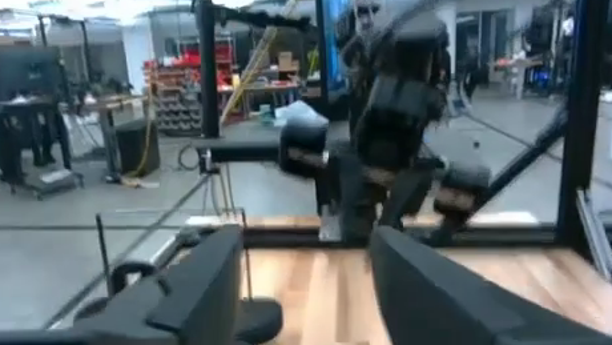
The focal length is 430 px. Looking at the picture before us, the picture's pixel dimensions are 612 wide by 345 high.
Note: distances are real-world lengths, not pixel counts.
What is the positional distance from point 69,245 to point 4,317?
711mm

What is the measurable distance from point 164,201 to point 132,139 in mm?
1214

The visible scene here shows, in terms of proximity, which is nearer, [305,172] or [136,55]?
[305,172]

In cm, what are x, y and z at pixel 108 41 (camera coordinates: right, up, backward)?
(-210.7, 139.0, -439.4)

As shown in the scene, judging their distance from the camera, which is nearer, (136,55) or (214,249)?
(214,249)

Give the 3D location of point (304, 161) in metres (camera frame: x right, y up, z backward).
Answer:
(-0.003, 0.010, -0.418)

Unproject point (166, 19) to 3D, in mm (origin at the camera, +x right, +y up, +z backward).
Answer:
(-1457, 1601, -4368)

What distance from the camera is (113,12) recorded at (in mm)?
4330

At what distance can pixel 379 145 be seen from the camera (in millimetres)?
377

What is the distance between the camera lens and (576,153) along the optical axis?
0.76 m

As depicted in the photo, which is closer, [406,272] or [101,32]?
[406,272]

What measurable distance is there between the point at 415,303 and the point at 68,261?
2.81 meters

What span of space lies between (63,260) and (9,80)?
2.51m

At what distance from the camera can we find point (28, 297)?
6.913ft

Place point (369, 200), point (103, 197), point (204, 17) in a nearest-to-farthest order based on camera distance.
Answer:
point (369, 200)
point (204, 17)
point (103, 197)

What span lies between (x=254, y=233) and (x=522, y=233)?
1.468 feet

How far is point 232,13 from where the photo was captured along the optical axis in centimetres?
129.4

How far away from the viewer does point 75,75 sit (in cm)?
445.2

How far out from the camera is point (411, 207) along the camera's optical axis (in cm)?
37.8

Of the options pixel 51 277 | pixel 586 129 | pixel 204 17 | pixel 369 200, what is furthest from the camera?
pixel 51 277

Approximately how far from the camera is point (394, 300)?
0.09 m

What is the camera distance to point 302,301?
58.5 cm

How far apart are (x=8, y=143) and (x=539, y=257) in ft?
15.30
